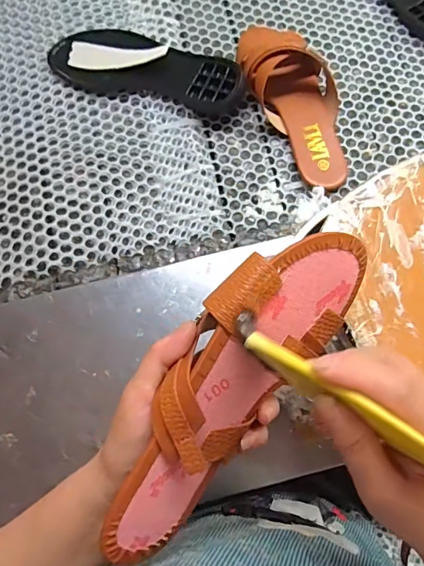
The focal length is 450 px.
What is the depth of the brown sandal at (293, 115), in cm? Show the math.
Endpoints: (252, 26), (342, 185)
Physical size ≈ 21.3 cm
Size in the image = sqrt((342 - 252)^2 + (185 - 26)^2) = 183 px
Distance = focal length * physical size / size in the image = 450 * 21.3 / 183 = 52.4 cm
